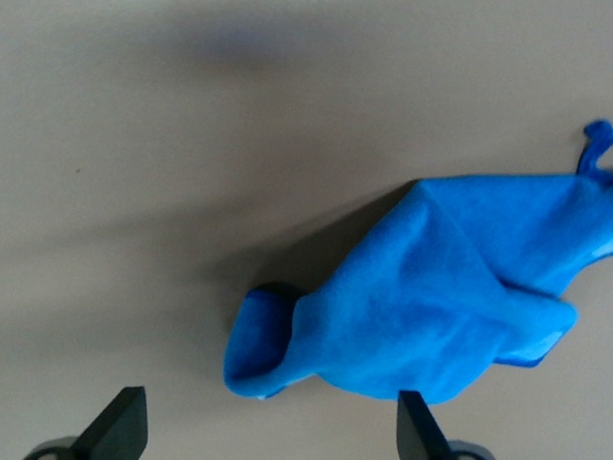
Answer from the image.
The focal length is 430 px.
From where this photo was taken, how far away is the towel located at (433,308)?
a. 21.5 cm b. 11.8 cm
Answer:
a
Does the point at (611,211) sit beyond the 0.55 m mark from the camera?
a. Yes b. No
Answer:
b
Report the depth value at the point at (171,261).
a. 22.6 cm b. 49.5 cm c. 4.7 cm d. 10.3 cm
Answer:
a
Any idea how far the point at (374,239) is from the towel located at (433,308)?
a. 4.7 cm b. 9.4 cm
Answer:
a
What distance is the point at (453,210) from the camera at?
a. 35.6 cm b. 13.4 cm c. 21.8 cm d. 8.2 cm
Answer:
c
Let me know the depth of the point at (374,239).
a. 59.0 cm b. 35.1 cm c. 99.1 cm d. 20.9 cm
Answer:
d
